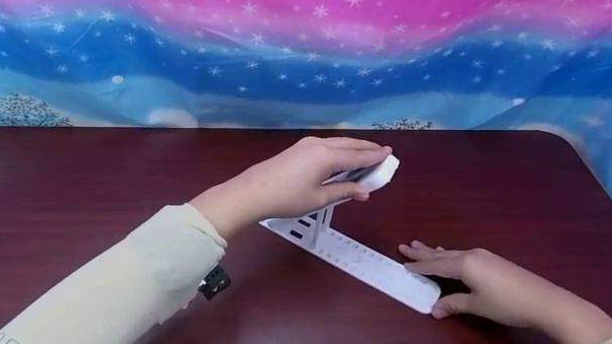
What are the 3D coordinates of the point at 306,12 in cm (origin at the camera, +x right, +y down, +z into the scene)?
(0.2, -21.1, 54.7)

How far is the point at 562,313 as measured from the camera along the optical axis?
51.0cm

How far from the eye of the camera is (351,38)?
579 mm

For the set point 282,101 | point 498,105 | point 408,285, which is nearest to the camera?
point 408,285

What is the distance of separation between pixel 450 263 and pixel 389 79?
277 millimetres

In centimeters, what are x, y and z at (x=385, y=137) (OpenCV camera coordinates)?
(13.5, -6.8, 84.0)

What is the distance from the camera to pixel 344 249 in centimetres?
64.3

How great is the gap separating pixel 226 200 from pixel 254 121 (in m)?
0.361

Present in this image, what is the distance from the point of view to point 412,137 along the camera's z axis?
33.84 inches

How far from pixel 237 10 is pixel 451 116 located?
43.0 centimetres

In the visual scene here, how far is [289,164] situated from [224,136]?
37.1 centimetres

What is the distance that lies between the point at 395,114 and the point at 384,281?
0.308 meters

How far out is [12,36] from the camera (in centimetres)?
54.4

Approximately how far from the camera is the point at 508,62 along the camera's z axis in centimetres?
71.9

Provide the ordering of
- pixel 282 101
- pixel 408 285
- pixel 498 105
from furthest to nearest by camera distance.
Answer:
pixel 498 105 > pixel 282 101 > pixel 408 285

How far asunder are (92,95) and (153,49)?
0.128m

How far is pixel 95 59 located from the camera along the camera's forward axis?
615 millimetres

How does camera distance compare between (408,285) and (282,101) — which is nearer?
(408,285)

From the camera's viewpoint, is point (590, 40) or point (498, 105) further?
point (498, 105)

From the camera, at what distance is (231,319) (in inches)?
22.66

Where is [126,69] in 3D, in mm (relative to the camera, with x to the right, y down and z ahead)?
(-258, -162, 649)

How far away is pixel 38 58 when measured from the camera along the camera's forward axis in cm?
57.8
